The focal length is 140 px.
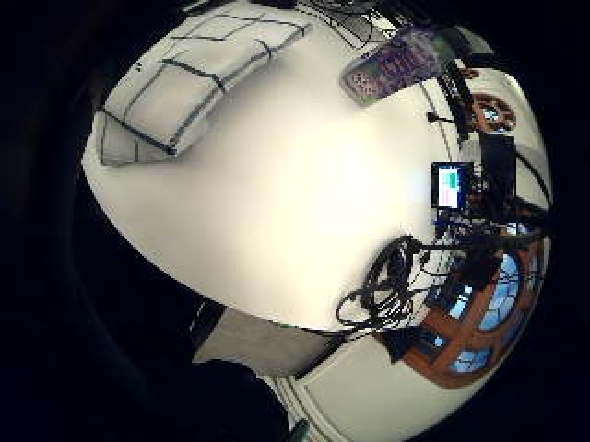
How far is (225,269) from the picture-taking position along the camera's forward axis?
0.129 metres

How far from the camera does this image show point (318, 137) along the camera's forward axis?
0.151 m

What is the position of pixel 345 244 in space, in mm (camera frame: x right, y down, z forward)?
(61, 43, 184)

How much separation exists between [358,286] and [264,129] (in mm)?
258

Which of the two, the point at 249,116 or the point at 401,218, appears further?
the point at 401,218

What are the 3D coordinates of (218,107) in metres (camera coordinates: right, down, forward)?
(-0.081, -0.104, 0.108)

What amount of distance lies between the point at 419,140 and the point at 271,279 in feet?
1.357

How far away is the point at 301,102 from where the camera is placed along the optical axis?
0.138 meters

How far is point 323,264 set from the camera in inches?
6.83

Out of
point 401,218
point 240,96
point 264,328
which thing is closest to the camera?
point 240,96

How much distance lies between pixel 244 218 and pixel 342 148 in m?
0.140

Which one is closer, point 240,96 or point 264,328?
point 240,96

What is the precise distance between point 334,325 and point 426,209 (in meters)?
0.343

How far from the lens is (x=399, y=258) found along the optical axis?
0.217 m

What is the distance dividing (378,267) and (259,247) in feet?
0.612

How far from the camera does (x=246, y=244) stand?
5.30 inches

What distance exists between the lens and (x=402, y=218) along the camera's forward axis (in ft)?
0.772

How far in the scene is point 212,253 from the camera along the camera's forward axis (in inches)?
4.83

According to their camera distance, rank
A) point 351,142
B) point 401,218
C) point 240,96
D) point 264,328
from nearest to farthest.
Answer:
point 240,96 → point 351,142 → point 401,218 → point 264,328

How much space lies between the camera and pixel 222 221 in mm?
124

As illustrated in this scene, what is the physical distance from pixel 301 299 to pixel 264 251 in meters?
0.086

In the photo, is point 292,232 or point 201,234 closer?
point 201,234

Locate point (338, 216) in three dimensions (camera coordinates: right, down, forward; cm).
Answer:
(4.8, 0.5, 17.3)
